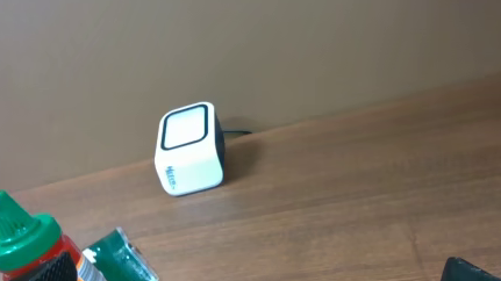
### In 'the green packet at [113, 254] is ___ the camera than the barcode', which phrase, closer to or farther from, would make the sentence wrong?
closer to

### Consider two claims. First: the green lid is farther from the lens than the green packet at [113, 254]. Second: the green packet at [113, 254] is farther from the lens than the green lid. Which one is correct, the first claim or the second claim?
the second claim

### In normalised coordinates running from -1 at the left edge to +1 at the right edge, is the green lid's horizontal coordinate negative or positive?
negative

